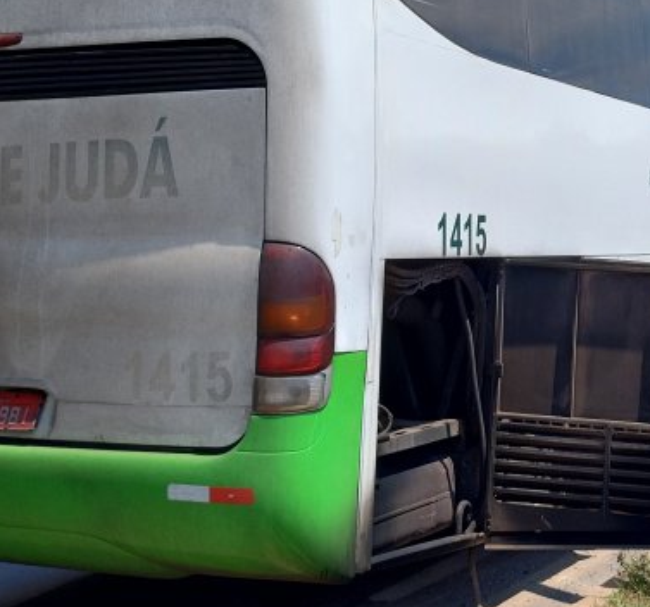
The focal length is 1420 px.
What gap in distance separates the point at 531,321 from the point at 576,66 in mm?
1668

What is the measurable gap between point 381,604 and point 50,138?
114 inches

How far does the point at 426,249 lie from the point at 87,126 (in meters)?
1.43

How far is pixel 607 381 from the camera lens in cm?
666

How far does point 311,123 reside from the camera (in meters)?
4.95

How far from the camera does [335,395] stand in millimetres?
5048

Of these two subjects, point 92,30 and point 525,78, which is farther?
point 525,78

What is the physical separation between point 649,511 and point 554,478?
460mm

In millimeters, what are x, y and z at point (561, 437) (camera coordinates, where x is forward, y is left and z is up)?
(6496, -1075, -606)

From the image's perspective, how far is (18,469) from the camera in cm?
528

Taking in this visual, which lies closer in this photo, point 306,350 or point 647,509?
point 306,350

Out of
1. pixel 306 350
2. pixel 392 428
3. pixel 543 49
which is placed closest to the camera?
pixel 306 350

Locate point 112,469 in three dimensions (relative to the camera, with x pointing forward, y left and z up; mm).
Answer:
(5105, 757, -593)

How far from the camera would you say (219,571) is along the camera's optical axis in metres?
5.12

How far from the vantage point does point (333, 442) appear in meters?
5.04

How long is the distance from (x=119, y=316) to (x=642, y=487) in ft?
8.88

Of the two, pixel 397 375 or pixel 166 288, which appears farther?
pixel 397 375

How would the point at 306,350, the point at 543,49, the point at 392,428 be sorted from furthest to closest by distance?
the point at 543,49
the point at 392,428
the point at 306,350

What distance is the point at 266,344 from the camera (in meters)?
4.92

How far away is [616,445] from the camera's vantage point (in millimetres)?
6561

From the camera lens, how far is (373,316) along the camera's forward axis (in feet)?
17.3

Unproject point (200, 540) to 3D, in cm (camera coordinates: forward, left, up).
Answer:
(501, 43, -83)

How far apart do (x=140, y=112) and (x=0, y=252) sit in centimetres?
79
